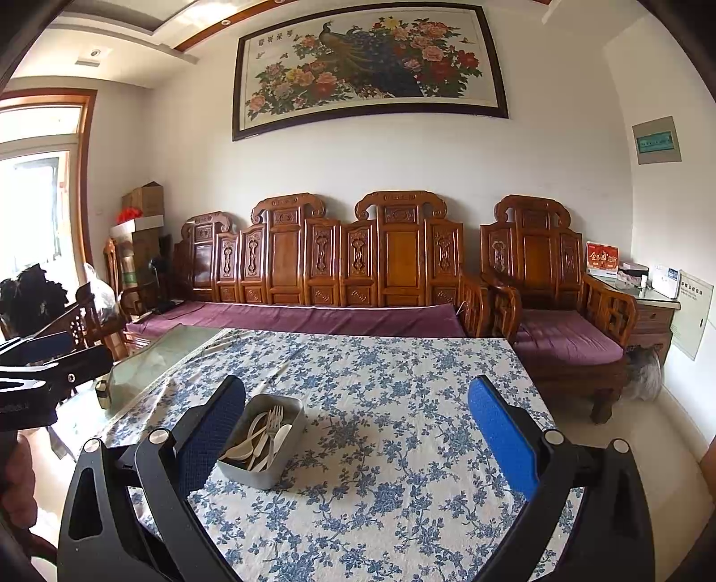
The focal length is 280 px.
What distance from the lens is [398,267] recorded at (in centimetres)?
151.7

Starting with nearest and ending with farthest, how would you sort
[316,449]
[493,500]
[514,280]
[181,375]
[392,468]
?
[493,500], [392,468], [316,449], [181,375], [514,280]

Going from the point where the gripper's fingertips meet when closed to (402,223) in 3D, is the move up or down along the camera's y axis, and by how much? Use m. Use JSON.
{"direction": "up", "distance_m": 0.480}

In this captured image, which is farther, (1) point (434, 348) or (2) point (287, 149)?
(2) point (287, 149)

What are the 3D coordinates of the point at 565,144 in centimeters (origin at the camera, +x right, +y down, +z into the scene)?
(131.4, -98.9, 113.7)

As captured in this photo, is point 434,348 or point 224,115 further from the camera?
point 224,115

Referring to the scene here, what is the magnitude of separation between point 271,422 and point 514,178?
1669 millimetres

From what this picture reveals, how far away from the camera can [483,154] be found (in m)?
1.309

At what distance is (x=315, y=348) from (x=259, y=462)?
18.51 inches

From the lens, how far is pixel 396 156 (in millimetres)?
1431

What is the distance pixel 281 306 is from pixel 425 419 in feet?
4.149

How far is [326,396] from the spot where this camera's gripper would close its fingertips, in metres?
0.546

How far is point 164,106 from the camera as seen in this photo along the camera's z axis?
1.570 m

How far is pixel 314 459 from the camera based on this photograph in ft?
1.466

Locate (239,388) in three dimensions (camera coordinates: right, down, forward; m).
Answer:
(-0.050, 0.037, 0.107)

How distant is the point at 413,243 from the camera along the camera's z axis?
1.485 meters

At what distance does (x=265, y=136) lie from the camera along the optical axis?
1538 millimetres

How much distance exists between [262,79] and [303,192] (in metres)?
0.967

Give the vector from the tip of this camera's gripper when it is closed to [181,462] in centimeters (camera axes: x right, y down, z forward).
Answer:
(-5.5, 1.3, -6.7)

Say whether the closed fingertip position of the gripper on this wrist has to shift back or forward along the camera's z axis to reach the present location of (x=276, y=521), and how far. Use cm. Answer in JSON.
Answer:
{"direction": "forward", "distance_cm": 18.3}

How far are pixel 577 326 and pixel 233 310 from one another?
1940 millimetres

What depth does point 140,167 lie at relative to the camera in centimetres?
177.9

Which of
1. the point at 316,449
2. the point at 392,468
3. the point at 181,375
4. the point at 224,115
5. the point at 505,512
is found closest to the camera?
the point at 505,512

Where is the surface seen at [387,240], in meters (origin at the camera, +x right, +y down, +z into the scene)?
(0.173, -0.349, 1.517)

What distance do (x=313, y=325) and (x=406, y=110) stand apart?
4.349ft

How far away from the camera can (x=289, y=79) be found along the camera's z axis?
1.352 meters

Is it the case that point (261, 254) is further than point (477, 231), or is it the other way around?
point (261, 254)
